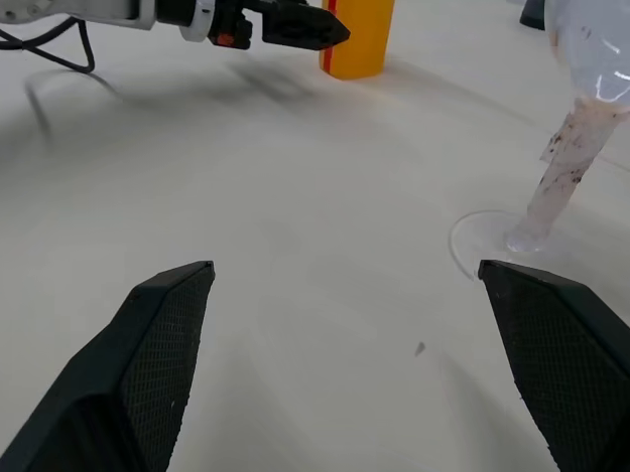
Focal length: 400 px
(1) Judging by depth only, is the spot at (519, 242) nearer to the viewer than the spot at (377, 116)? Answer yes or no.
Solution: Yes
(2) what depth is the spot at (170, 371) at
No need to be exact.
Solution: 0.07 m
(3) Estimate the camera's range to the spot at (277, 444). No need to be exact.
Solution: 0.12 m
(4) From where this photo was taken, how far away is the spot at (321, 83)? No need to be exact.
Solution: 0.36 m
(5) Tell me: the spot at (273, 440) or the spot at (556, 173), which is nearer the camera?
Solution: The spot at (273, 440)
(6) Next, the distance between the spot at (321, 83) and the spot at (519, 242). No need to be exact.
Solution: 0.23 m
